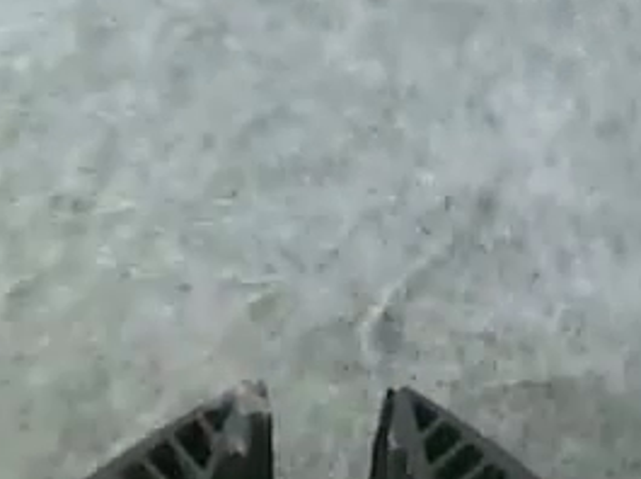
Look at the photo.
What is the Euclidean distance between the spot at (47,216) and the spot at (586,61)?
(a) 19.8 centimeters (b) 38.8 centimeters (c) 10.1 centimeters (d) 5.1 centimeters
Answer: c
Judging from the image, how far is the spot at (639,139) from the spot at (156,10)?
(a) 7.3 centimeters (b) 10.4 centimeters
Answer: b
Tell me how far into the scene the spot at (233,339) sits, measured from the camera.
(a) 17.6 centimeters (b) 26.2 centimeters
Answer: a
